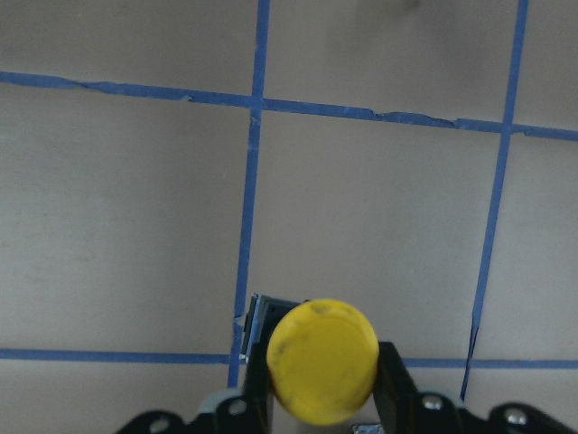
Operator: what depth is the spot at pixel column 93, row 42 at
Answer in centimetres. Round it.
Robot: 35cm.
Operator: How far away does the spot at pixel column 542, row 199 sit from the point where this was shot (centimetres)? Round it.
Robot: 42cm.
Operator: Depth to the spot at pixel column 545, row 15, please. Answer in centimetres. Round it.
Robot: 39cm.
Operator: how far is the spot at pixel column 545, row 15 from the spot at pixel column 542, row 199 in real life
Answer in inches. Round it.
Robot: 7in.
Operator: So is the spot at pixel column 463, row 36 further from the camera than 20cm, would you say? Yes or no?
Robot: Yes.
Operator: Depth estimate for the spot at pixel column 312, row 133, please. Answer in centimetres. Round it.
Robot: 38cm.
